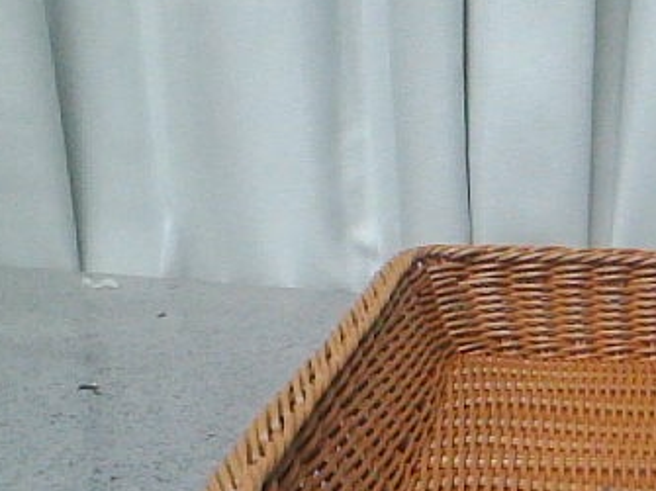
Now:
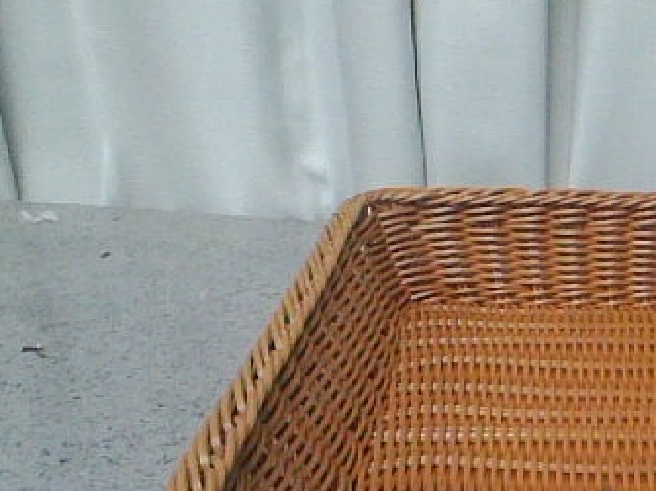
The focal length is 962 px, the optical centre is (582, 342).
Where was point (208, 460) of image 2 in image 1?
[268, 437]
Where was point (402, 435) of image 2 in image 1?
[448, 460]
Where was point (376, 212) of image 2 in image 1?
[426, 265]
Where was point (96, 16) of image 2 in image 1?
[171, 98]
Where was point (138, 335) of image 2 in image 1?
[191, 379]
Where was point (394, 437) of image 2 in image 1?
[440, 462]
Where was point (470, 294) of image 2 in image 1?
[515, 347]
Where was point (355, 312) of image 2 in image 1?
[404, 348]
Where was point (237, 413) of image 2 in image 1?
[296, 403]
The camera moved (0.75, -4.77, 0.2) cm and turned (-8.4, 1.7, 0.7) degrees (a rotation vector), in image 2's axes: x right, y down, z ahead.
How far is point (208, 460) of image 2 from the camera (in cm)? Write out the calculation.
Match in image 1: (268, 437)
Lens distortion: small
With the camera's turn undone = (268, 437) rotated by (8.4, -1.7, -0.7) degrees = (238, 300)
Disparity in y = 300 - 460 = -160 px
Pixels from centre = 300 - 342 = -42 px
Depth = (focal length · move down - pixels from centre · move ahead) / disparity = (962 · (-4.77) - (-42) · 0.2) / (-160) = (-4588.74 - (-8.4)) / (-160) = -4580.34 / (-160) = 28.6 cm
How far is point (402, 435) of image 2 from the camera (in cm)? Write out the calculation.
Match in image 1: (448, 460)
Lens distortion: small
With the camera's turn undone = (448, 460) rotated by (8.4, -1.7, -0.7) degrees = (420, 320)
Disparity in y = 320 - 435 = -115 px
Pixels from centre = 320 - 342 = -22 px
Depth = (focal length · move down - pixels from centre · move ahead) / disparity = (962 · (-4.77) - (-22) · 0.2) / (-115) = (-4588.74 - (-4.4)) / (-115) = -4584.34 / (-115) = 39.9 cm
